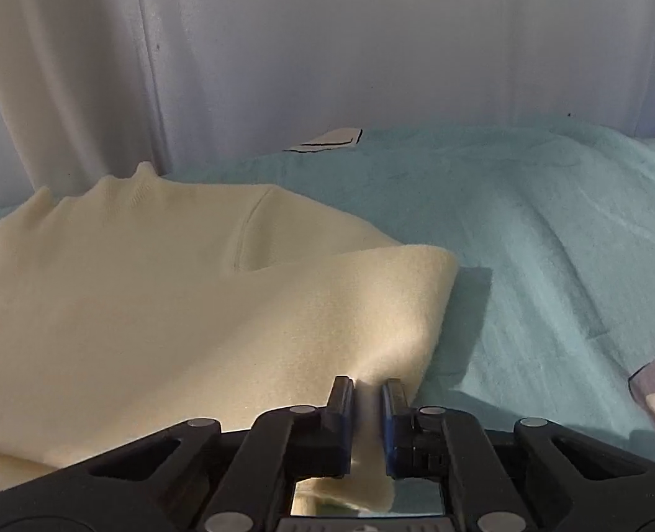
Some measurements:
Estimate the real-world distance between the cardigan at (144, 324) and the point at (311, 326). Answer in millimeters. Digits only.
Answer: 92
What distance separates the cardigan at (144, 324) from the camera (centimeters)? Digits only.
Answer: 21.9
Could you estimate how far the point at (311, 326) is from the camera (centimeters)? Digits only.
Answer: 18.7
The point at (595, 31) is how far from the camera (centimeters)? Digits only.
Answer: 35.0
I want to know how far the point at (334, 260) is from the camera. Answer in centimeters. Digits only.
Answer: 21.2
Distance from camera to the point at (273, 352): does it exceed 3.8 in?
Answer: Yep.
